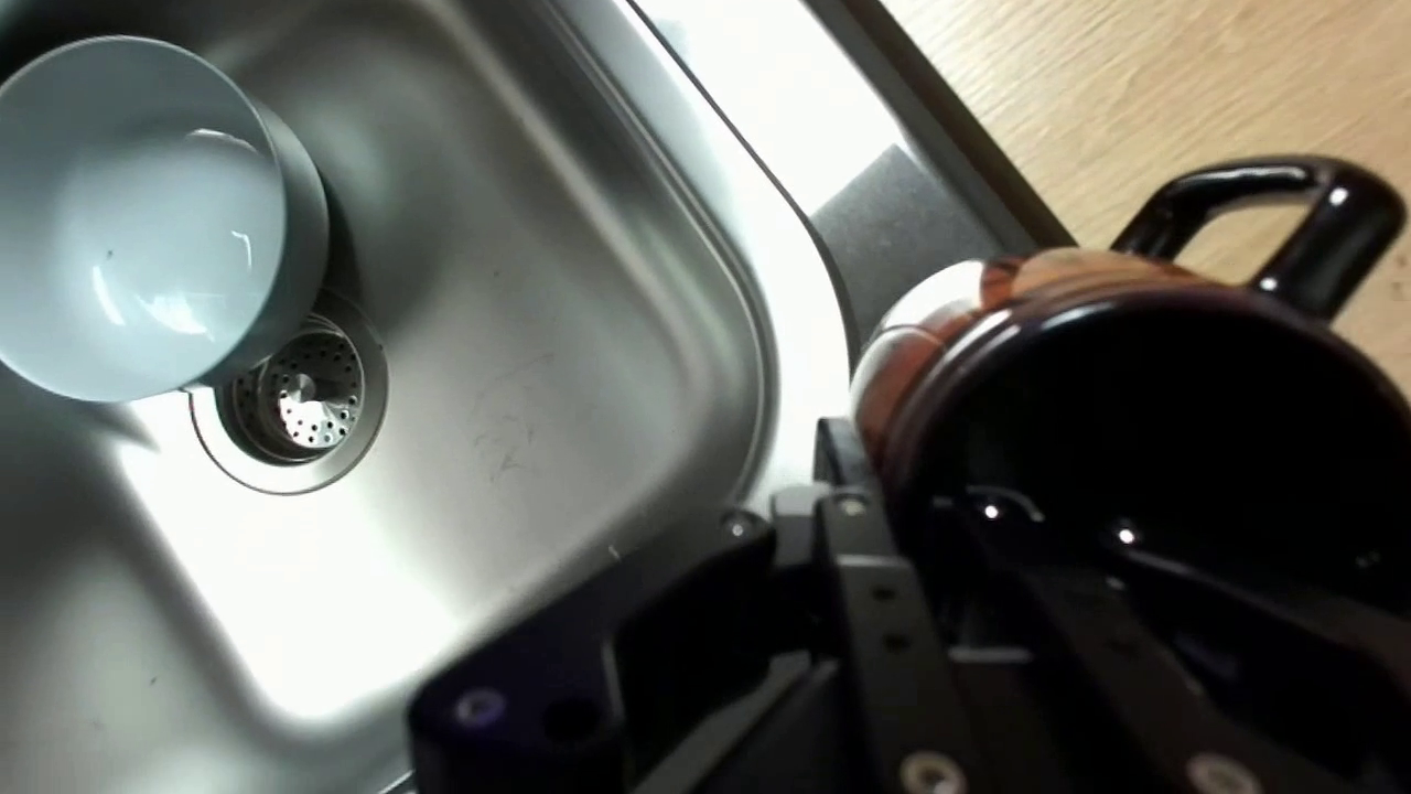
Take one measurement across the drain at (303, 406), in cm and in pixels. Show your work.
Real size: about 11.1 cm
Edges: (223, 469), (380, 346)
Apparent size = sqrt((380 - 223)^2 + (469 - 346)^2) = 199 px
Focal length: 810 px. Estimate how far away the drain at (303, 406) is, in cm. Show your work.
Depth = focal length * real size / apparent size = 810 * 11.1 / 199 = 45.2 cm
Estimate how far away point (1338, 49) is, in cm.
25.1
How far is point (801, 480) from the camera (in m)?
0.263
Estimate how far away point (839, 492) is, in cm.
13.3
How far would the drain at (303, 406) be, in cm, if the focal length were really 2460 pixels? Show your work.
Depth = focal length * real size / apparent size = 2460 * 11.1 / 199 = 137.2 cm
